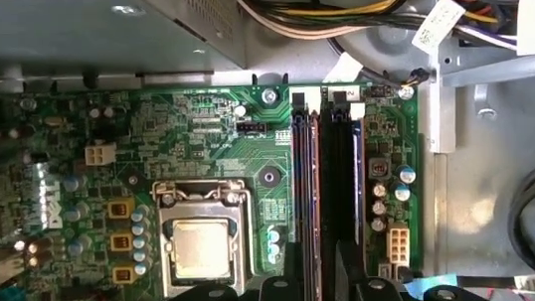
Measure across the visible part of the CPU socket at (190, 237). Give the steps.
True size ≈ 4.7 cm
Opposite edges: (160, 239), (246, 235)
Size in the image = √((246 - 160)² + (239 - 235)²) = 86 px
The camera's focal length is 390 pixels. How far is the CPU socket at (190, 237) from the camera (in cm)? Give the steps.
Depth = focal length × true size / size in the image = 390 × 4.7 / 86 = 21.3 cm
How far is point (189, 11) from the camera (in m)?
0.11
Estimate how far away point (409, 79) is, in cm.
20.6
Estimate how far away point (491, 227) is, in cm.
22.9
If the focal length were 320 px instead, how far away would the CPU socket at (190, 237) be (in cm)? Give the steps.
Depth = focal length × true size / size in the image = 320 × 4.7 / 86 = 17.5 cm
